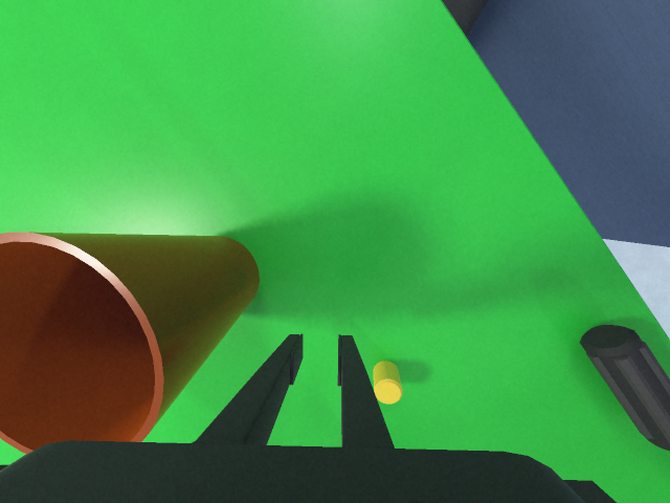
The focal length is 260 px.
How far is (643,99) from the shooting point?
0.407 meters

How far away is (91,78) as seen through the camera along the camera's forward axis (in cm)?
17.6

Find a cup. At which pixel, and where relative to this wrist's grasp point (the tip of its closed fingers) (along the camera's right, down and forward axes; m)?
(95, 336), offset (-0.114, -0.008, -0.009)

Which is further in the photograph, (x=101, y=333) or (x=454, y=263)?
(x=454, y=263)

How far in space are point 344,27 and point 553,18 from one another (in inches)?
21.34

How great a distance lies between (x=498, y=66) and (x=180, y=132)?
75.0 centimetres

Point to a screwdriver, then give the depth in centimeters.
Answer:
(632, 378), 14.4 centimeters

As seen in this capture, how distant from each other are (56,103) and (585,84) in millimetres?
742

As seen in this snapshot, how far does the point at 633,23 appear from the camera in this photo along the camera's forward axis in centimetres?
36.0

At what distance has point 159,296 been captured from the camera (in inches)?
3.42

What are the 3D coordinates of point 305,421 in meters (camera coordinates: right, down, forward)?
(-0.024, 0.135, 0.204)

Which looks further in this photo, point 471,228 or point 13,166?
point 13,166

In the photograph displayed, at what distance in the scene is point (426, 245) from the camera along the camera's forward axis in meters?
0.171

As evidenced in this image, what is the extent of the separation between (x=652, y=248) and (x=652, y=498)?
112.3cm

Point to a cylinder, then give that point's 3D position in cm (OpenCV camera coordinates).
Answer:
(386,383), at (3.3, 8.5, 16.5)

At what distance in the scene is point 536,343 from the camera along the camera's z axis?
0.570ft

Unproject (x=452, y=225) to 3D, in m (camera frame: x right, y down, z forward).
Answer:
(0.077, -0.017, 0.167)

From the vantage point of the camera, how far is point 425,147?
0.161 metres

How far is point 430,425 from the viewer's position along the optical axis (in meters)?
0.192

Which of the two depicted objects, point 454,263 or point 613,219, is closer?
point 454,263
